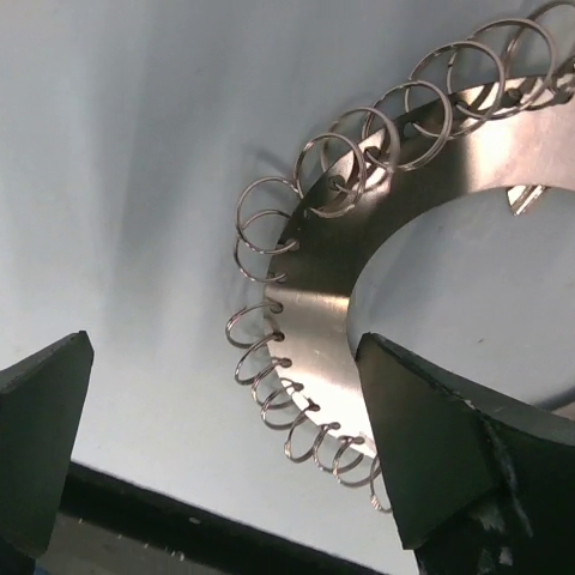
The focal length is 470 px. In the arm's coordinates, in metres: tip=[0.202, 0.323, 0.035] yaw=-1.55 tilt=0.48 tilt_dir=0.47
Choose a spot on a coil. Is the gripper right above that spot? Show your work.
Coil: pixel (375, 162)
Spot straight below the gripper: (235, 317)
Gap right in the image ~ 0.040 m
Gap up in the image ~ 0.055 m
Image right, in the arm's axes = (cos(yaw), sin(yaw)) = (cos(-1.55), sin(-1.55)) = (0.021, -1.000)
Image up, in the arm's axes = (-sin(yaw), cos(yaw)) = (1.000, 0.021)
Move = gap right * image right + gap up * image up = 0.040 * (0.021, -1.000) + 0.055 * (1.000, 0.021) = (0.056, -0.039) m
Target = tip + move = (0.202, 0.323) + (0.056, -0.039) = (0.258, 0.284) m
Distance to move = sqrt(0.056**2 + (-0.039)**2) = 0.068 m
Lined up (within 0.02 m)? 0.068 >= 0.02, so no
